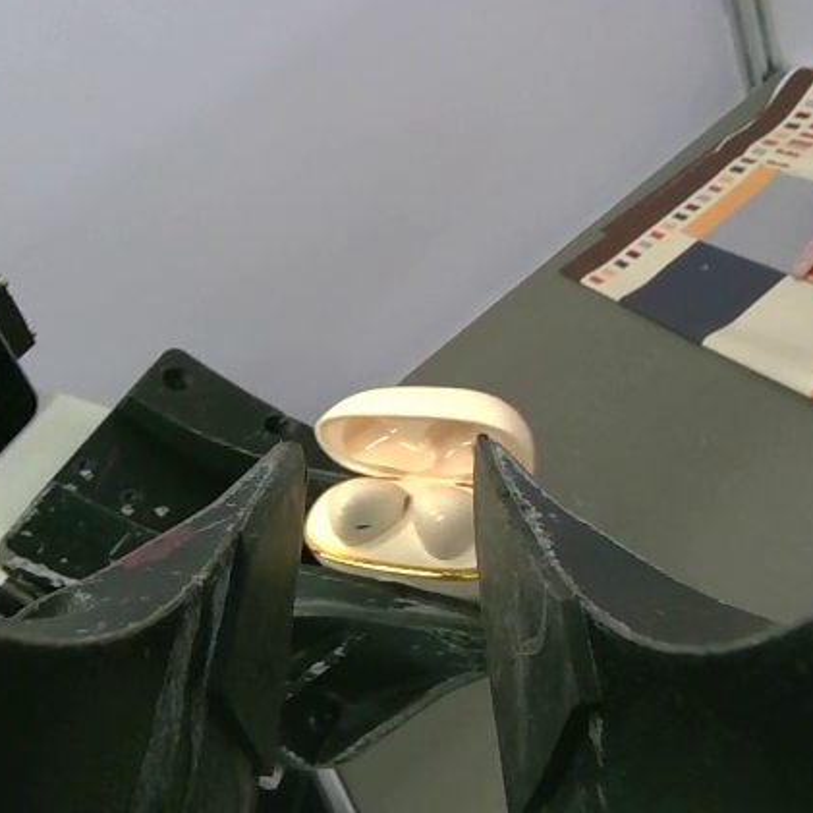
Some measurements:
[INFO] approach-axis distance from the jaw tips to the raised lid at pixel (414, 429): 1.5 centimeters.
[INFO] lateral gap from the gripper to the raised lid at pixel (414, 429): Right: 0.5 centimeters.
